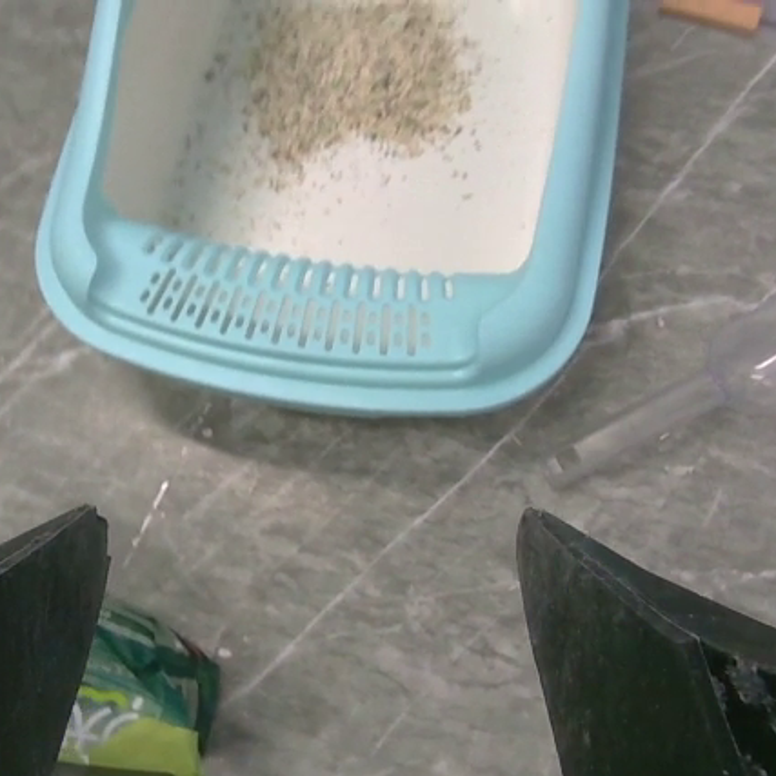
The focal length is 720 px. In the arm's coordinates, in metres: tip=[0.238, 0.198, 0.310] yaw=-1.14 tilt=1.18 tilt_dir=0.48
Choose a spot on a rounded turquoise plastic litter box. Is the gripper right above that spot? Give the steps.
Rounded turquoise plastic litter box: pixel (304, 364)
Spot straight below the gripper: (381, 609)
Gap right in the picture: about -0.034 m
Gap up in the picture: about 0.121 m
Picture right, in the arm's axes = (cos(yaw), sin(yaw)) = (cos(-1.14), sin(-1.14)) = (0.418, -0.909)
Picture up, in the arm's axes = (-sin(yaw), cos(yaw)) = (0.909, 0.418)
Move = gap right * picture right + gap up * picture up = -0.034 * (0.418, -0.909) + 0.121 * (0.909, 0.418) = (0.096, 0.081) m
Goal = tip + move = (0.238, 0.198) + (0.096, 0.081) = (0.334, 0.279) m
Distance to move = sqrt(0.096^2 + 0.081^2) = 0.126 m
Lined up (within 0.02 m)? 0.126 >= 0.02, so no
